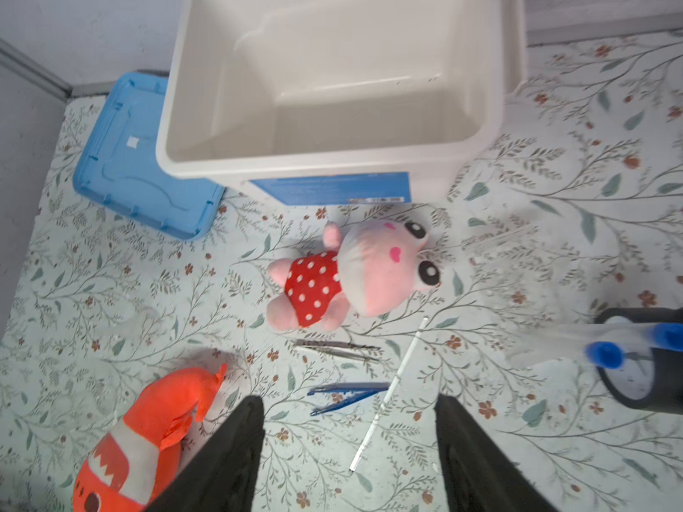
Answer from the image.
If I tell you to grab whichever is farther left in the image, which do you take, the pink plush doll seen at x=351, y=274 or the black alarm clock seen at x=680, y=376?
The pink plush doll.
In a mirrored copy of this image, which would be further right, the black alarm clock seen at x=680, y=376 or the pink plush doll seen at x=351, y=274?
The pink plush doll.
